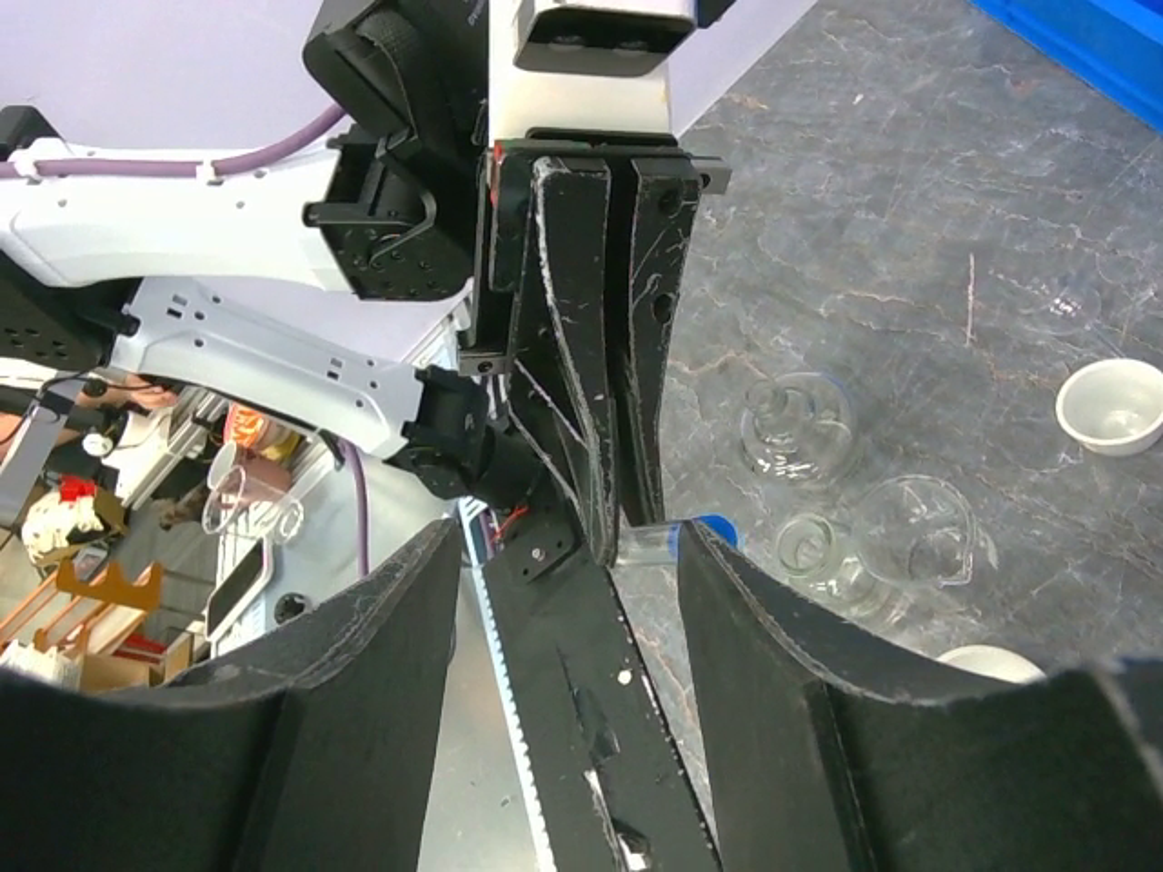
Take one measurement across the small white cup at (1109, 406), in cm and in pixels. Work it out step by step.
Physical size ≈ 4.7 cm
Endpoints: (1109, 360), (1109, 455)
Apparent size = 455 - 360 = 95 px
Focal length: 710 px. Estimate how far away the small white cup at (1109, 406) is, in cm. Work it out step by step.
Depth = focal length · physical size / apparent size = 710 · 4.7 / 95 = 35.1 cm
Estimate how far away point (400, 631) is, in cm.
9.7
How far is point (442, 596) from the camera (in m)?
0.127
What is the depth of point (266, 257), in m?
0.349
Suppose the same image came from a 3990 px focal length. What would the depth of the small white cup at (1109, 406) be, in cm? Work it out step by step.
Depth = focal length · physical size / apparent size = 3990 · 4.7 / 95 = 197.4 cm
